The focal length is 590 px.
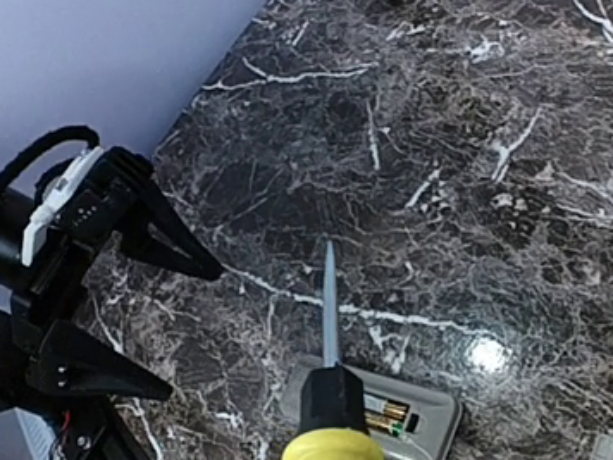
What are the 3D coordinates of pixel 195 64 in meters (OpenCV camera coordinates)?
(-0.156, -0.230, 0.795)

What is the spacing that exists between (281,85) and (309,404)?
0.570 metres

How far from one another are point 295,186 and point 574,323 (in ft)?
0.962

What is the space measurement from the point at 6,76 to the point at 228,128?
28.9 cm

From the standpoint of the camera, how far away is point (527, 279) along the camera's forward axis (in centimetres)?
36.1

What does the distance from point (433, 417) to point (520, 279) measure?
0.347ft

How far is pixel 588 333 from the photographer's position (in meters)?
0.319

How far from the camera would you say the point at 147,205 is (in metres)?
0.357

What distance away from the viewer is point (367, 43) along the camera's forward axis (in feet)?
1.939

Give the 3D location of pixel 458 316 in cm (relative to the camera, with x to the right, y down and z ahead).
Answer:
(10.0, 5.7, 37.8)

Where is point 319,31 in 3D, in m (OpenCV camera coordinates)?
(0.014, -0.229, 0.657)

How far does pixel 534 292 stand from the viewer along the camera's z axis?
0.354 metres

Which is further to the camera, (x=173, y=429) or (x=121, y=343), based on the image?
(x=121, y=343)

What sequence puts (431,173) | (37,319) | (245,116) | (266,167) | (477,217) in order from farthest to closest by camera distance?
(245,116)
(266,167)
(431,173)
(477,217)
(37,319)

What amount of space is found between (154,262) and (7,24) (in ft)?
1.438

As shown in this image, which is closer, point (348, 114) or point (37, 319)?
point (37, 319)

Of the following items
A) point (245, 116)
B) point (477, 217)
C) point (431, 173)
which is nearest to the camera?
point (477, 217)

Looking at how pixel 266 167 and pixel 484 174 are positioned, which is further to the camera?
pixel 266 167

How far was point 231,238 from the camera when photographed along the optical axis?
56.3 cm

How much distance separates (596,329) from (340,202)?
0.809ft

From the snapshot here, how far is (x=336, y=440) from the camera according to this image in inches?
3.96

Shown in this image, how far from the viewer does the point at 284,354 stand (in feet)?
1.489

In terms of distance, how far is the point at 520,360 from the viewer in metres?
0.337
